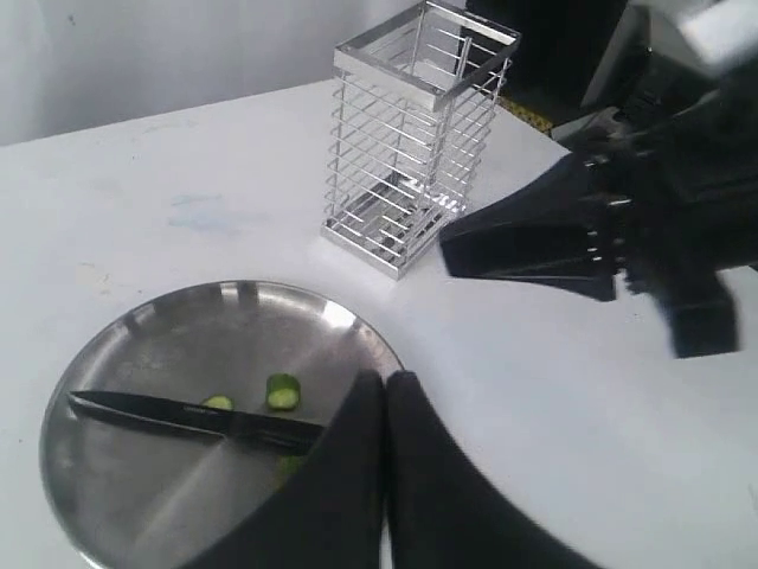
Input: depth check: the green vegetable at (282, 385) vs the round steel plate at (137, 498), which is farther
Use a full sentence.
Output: Between the green vegetable at (282, 385) and the round steel plate at (137, 498), the greater distance from the camera belongs to the green vegetable.
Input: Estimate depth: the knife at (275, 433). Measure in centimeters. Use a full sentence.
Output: The range from the camera to the knife at (275, 433) is 42.6 centimeters.
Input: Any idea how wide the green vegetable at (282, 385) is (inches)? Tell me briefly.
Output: For the green vegetable at (282, 385), the width is 1.0 inches.
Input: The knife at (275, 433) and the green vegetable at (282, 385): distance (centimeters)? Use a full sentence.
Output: The 3D distance between the knife at (275, 433) and the green vegetable at (282, 385) comes to 3.5 centimeters.
